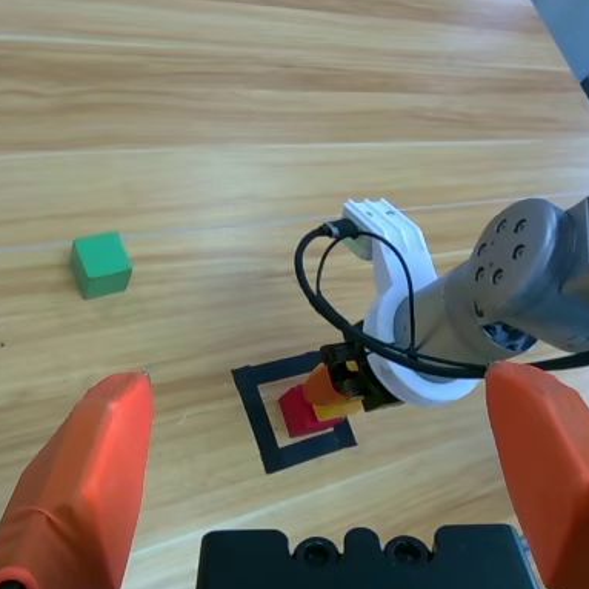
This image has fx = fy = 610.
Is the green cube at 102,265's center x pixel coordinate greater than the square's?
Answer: No.
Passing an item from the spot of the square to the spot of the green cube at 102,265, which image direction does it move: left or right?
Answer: Left.
